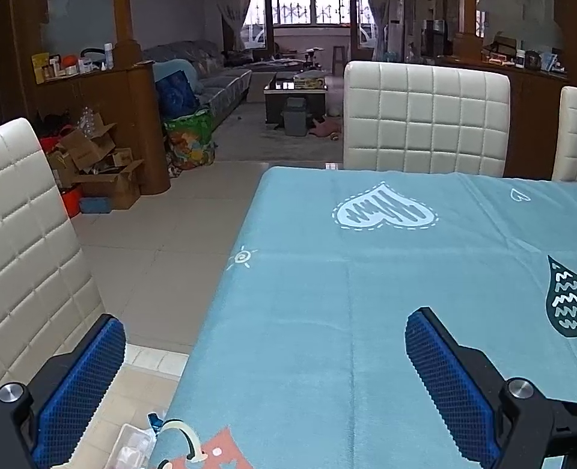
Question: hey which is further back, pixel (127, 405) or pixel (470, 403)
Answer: pixel (127, 405)

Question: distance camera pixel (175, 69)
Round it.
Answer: approx. 9 ft

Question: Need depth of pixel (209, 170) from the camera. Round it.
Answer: approx. 9 ft

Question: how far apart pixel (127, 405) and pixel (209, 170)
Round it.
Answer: approx. 7 ft

